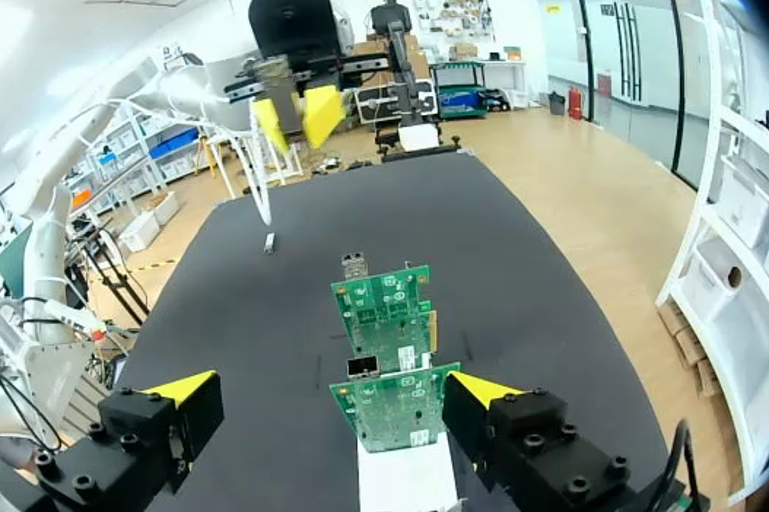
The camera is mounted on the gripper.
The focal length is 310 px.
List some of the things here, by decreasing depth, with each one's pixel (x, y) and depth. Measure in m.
- cardboard box: [463, 51]; 2.996 m
- white storage bin: [164, 212]; 2.960 m
- black trash can: [558, 102]; 2.894 m
- cardboard box: [375, 44]; 2.733 m
- white storage bin: [143, 229]; 2.660 m
- red fire extinguisher: [575, 95]; 2.643 m
- green circuit board: [385, 317]; 0.222 m
- green circuit board: [391, 412]; 0.164 m

